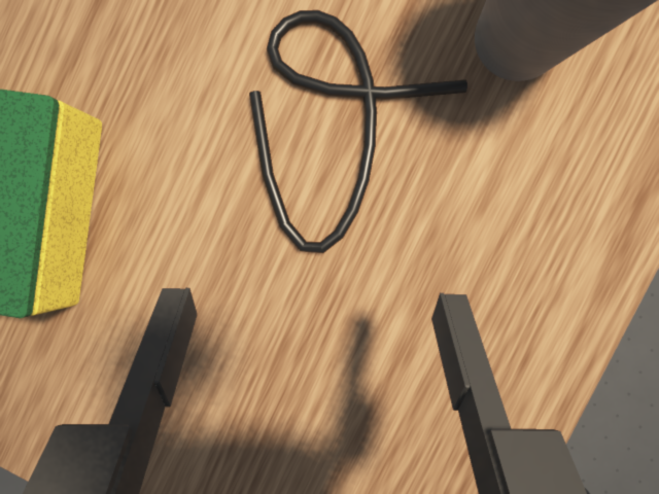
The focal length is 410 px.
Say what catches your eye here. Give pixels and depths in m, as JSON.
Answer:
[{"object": "sponge", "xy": [43, 201], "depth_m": 0.195}]

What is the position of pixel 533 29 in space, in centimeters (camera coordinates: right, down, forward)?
(8.2, -8.7, 16.6)

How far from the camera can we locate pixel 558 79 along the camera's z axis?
219 mm

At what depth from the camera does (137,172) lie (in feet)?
0.760

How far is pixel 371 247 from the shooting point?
0.225m

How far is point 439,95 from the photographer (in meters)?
0.222

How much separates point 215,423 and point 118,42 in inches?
8.64

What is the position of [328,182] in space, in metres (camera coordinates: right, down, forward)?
(0.000, -0.035, 0.226)

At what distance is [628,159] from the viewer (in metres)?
0.217

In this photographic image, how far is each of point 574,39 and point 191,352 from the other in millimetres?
234

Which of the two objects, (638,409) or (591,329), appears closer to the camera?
(591,329)

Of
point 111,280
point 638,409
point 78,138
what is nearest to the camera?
point 78,138

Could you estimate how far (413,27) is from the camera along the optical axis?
0.729 ft

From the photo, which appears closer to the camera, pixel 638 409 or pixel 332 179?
pixel 332 179

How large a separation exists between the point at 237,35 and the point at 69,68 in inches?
3.82

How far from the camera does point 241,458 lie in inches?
9.10

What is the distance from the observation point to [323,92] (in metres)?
0.220

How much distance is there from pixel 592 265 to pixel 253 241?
18.2cm
